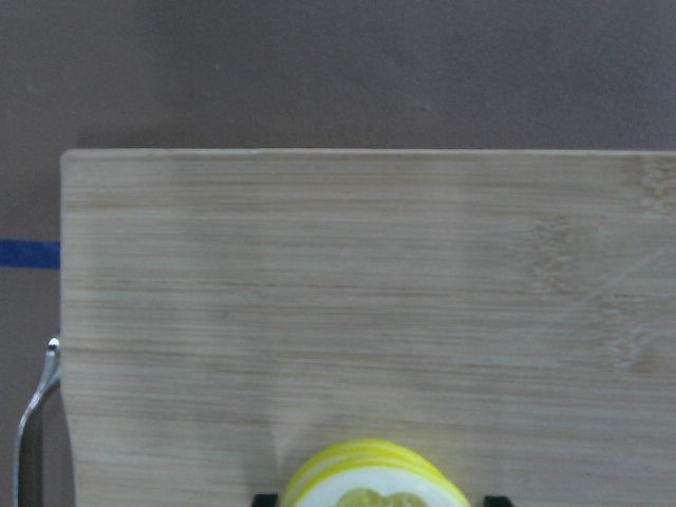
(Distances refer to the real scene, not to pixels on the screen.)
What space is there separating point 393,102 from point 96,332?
0.129 meters

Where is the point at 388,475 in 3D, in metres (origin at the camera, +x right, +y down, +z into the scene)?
(0.014, 0.066, 0.145)

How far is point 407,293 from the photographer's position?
15.7cm

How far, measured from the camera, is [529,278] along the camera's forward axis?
15.3cm

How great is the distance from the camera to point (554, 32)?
6.35 inches

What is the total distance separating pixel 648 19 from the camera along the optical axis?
156 mm

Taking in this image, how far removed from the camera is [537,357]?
15.5 centimetres

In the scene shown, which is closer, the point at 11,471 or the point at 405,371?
the point at 405,371

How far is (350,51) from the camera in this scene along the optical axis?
0.553ft

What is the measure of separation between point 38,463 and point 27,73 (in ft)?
0.484

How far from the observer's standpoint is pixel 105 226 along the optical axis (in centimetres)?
16.5

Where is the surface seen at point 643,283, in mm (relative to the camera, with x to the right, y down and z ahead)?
(94, 10, 150)

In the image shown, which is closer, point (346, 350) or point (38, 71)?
point (346, 350)

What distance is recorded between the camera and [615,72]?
160 millimetres

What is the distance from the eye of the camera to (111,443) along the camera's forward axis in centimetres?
16.8

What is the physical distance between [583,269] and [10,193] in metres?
0.205

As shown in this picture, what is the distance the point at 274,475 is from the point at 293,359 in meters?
0.040

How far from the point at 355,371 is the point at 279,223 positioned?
0.055 meters

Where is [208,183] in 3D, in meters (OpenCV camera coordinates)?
(-0.043, -0.023, 0.161)

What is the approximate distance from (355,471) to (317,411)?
0.024 meters

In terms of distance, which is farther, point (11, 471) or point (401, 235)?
point (11, 471)
